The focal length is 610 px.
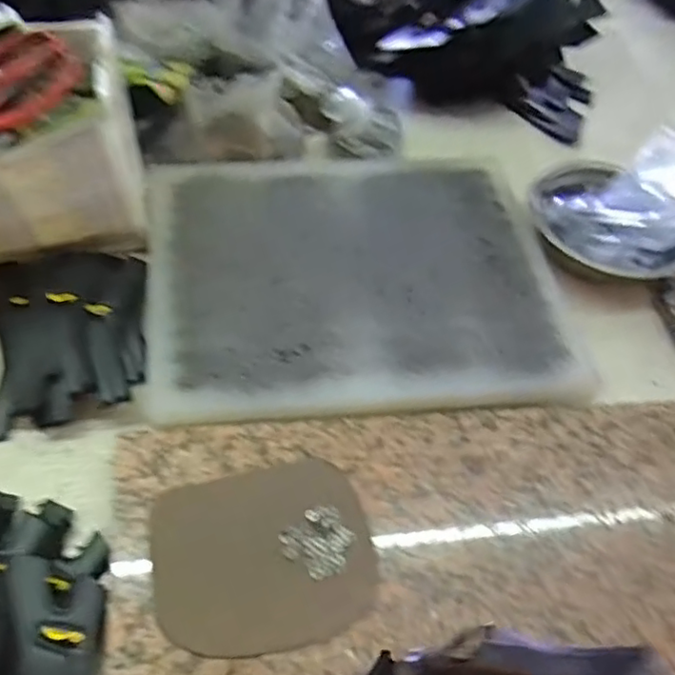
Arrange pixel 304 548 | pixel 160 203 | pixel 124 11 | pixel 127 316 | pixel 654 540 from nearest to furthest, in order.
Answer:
pixel 304 548, pixel 654 540, pixel 127 316, pixel 160 203, pixel 124 11

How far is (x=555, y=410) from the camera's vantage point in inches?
20.70

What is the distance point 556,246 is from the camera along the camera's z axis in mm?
630

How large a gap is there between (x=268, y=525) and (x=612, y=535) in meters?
0.250

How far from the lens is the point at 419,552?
16.68 inches

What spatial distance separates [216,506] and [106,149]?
0.306m

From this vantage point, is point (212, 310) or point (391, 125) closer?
point (212, 310)

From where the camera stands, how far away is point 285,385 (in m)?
0.495

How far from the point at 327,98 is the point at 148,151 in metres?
0.205

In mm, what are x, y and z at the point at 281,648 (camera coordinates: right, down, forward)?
(-36, 201, 378)

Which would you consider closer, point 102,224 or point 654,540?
point 654,540

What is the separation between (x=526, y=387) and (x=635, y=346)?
16.1cm

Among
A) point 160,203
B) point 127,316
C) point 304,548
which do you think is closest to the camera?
point 304,548

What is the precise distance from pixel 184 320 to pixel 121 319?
0.182ft

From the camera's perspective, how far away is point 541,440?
1.644 feet

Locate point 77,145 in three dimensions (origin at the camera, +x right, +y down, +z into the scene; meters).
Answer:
(-0.207, -0.152, 0.484)

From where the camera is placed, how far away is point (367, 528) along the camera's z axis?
1.412 feet

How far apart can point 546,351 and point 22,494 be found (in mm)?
450

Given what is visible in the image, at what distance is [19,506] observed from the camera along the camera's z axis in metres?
0.431

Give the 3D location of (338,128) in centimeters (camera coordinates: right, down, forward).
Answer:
(-0.1, -23.2, 71.1)

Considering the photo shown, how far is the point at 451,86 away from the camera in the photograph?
0.824m

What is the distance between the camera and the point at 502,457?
0.486 m

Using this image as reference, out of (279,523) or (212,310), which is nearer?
(279,523)
